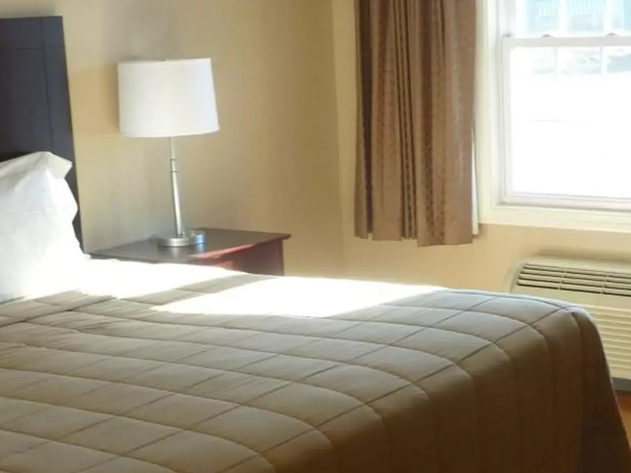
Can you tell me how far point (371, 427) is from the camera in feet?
8.96

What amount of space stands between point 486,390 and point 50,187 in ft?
5.88

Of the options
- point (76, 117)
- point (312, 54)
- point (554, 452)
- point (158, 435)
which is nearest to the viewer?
point (158, 435)

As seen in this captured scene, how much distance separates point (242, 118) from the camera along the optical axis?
543 centimetres

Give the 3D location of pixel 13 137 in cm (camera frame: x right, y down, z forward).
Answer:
(-99, -32, 448)

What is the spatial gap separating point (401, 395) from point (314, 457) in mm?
343

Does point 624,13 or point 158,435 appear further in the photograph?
point 624,13

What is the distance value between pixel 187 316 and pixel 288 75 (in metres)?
2.20

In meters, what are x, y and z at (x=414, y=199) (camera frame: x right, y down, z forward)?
(0.41, -0.15, 5.63)

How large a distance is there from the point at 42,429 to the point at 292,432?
0.50m

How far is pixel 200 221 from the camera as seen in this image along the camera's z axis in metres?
5.28

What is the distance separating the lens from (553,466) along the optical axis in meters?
3.35

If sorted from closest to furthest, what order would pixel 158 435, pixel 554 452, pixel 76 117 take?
pixel 158 435 → pixel 554 452 → pixel 76 117

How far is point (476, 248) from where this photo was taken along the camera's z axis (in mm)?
5627

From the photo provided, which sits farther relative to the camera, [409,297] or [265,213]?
[265,213]

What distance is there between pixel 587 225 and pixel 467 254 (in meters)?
0.55

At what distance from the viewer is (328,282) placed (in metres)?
3.96

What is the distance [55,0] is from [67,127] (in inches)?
16.6

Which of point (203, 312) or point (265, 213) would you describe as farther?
point (265, 213)

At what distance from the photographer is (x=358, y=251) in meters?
5.93

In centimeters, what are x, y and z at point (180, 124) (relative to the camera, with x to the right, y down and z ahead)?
(-46, -38, 463)

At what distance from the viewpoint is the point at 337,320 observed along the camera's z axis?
3437 mm

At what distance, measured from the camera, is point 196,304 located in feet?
12.3
